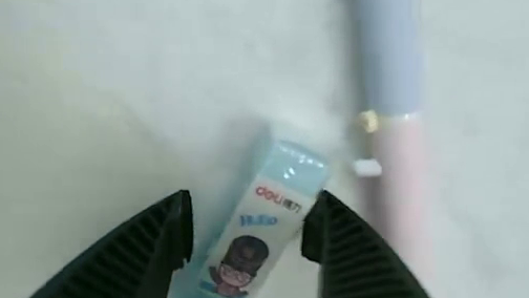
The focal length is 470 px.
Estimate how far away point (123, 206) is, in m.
0.141
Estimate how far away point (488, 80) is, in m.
0.122
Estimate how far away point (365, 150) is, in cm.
13.0
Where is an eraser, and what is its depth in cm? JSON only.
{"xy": [273, 208], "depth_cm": 12.4}
